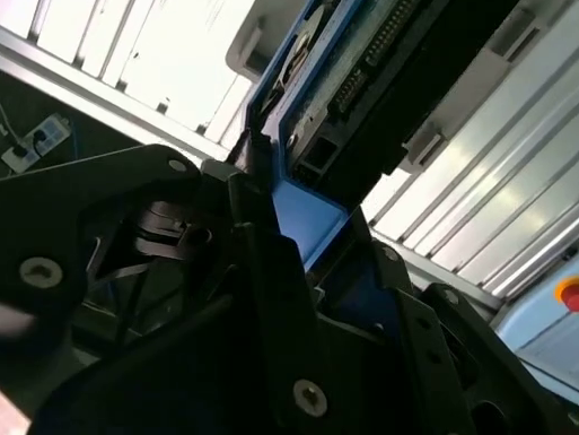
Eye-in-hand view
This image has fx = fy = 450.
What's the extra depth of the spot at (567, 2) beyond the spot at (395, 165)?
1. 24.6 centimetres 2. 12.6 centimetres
1
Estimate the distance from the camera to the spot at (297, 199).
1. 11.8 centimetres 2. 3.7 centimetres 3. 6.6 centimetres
1
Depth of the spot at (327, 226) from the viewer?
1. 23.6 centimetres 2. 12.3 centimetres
2
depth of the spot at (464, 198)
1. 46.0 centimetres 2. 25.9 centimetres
1
